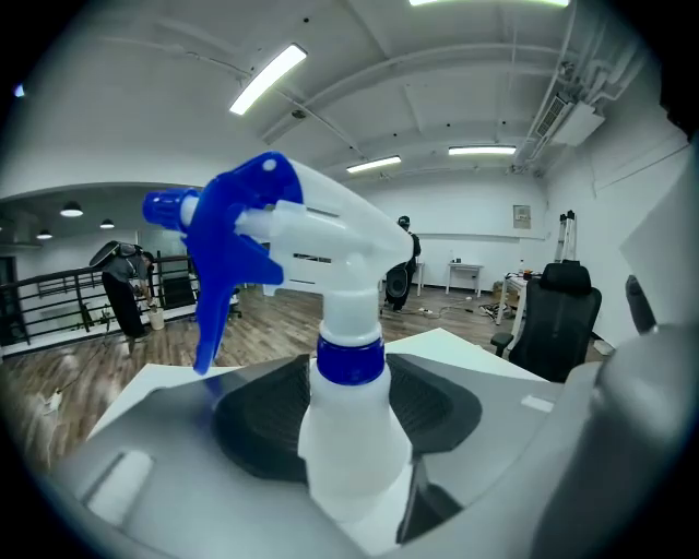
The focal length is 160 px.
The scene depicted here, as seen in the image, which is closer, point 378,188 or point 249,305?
point 249,305

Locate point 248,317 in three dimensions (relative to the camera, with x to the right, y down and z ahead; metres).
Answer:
(-1.510, 0.619, 2.233)

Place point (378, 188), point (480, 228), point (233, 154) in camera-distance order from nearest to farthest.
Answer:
point (233, 154) → point (480, 228) → point (378, 188)

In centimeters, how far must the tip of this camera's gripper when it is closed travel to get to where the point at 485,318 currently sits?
299.1

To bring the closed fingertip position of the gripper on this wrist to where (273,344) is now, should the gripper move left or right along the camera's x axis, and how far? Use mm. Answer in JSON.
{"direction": "left", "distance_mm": 815}

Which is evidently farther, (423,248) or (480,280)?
(423,248)

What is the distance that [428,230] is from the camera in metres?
3.729

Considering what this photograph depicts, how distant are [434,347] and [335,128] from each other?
3707 mm

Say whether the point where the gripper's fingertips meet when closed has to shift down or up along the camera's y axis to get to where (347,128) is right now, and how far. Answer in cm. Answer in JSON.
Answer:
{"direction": "up", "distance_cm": 288.3}

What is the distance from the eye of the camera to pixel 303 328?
2.027 meters

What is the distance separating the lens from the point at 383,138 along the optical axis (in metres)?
2.721

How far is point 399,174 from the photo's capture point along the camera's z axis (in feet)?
12.186

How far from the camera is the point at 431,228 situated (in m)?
3.679

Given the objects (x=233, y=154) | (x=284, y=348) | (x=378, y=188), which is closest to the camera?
(x=284, y=348)

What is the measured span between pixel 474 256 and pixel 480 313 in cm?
166.5

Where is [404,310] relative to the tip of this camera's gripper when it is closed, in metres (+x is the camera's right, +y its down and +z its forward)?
(0.919, 0.509, 2.479)

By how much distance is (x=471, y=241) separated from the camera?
3.258m

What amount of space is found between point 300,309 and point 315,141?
11.053 ft

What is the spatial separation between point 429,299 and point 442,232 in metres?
1.723

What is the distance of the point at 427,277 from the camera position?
394.1 cm

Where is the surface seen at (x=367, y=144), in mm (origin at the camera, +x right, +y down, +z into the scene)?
(420, -2868, 2995)

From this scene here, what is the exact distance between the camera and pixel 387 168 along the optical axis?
3631mm

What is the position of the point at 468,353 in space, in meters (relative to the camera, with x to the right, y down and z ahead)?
(0.334, 0.215, 0.374)

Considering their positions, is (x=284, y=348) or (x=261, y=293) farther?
(x=261, y=293)

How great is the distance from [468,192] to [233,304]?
548.6cm

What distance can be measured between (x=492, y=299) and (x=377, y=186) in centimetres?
400.9

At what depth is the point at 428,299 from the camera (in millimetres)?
3092
